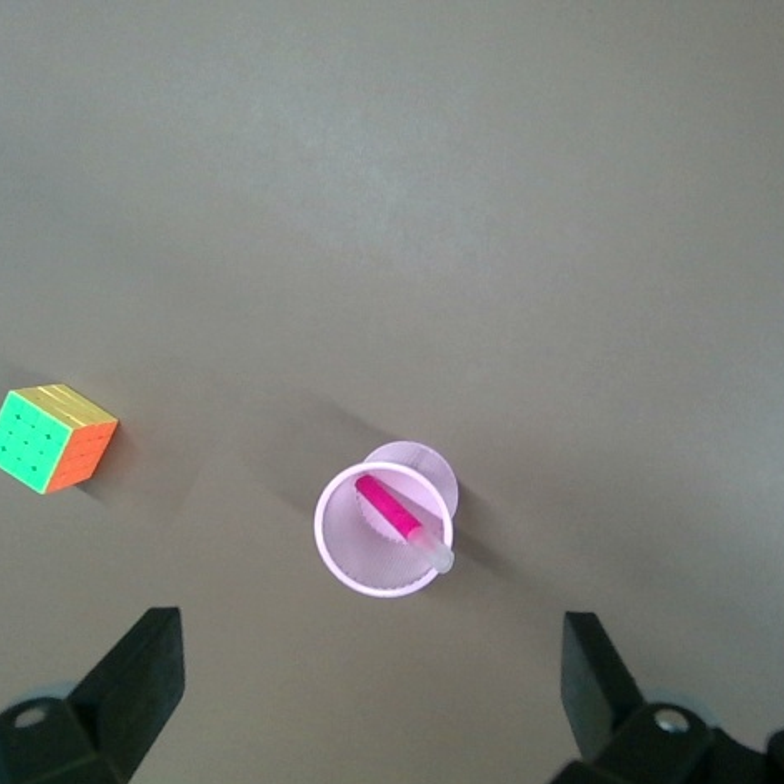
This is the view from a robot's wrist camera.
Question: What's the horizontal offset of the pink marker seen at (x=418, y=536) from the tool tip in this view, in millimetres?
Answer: 13 to the right

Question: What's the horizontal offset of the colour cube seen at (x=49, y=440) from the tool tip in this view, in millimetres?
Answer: 264 to the left

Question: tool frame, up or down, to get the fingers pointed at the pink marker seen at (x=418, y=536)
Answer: down

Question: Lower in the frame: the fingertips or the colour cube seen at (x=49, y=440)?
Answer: the fingertips

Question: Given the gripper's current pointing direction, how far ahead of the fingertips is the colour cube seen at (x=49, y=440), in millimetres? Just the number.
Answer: 318

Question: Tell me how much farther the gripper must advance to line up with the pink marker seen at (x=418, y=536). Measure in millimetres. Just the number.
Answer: 247

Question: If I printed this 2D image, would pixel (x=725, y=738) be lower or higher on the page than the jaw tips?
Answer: lower

